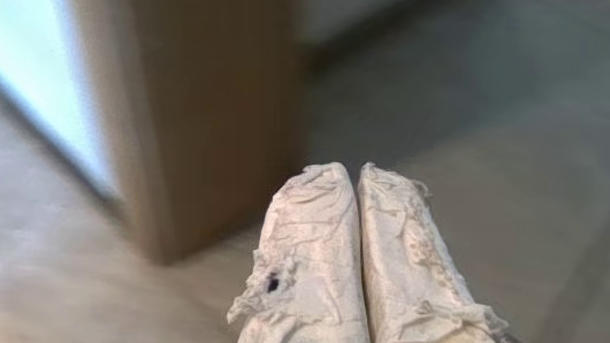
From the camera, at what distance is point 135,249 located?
98.0 centimetres

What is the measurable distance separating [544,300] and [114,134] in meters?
0.567

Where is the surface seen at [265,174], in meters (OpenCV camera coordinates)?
(-0.054, 0.005, 0.990)

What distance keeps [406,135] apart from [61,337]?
1.924 feet

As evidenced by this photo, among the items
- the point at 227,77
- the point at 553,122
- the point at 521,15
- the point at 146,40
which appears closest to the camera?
the point at 146,40

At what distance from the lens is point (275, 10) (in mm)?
841

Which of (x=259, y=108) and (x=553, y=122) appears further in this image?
(x=553, y=122)

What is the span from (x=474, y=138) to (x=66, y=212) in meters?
0.614

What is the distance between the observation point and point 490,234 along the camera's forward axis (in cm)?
101.7

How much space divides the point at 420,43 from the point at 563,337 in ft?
1.973

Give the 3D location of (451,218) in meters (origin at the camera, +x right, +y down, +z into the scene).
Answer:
(0.204, 0.066, 1.044)

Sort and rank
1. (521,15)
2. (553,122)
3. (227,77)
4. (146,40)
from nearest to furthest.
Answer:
(146,40)
(227,77)
(553,122)
(521,15)

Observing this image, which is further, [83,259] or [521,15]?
[521,15]

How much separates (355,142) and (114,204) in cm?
37.1

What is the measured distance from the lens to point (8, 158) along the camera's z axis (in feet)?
3.653

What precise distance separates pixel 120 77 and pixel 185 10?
0.316ft

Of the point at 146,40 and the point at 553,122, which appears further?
the point at 553,122

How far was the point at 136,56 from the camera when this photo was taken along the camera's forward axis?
2.438 ft

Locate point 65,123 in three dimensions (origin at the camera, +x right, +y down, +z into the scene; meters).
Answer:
(-0.325, -0.064, 1.004)

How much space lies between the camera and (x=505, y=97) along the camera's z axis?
1214 mm

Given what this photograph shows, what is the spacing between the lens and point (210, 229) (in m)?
0.975

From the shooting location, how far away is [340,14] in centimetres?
123.3

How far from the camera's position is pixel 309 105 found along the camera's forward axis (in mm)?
1206
